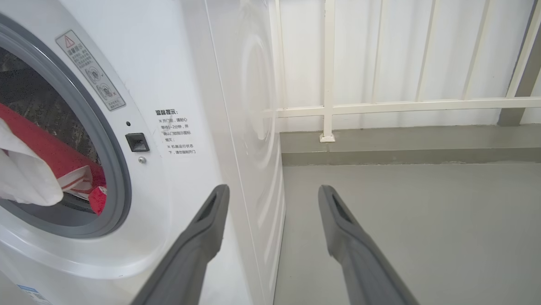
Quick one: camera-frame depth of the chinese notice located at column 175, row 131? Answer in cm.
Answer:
22.2 cm
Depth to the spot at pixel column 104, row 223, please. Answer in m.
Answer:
0.329 m
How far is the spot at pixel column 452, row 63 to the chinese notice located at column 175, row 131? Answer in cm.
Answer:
131.8 cm
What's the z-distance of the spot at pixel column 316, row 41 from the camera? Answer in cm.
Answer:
113.5 cm
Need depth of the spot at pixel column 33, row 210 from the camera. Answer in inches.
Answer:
14.6 in
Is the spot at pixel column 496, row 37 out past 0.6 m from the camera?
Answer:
Yes
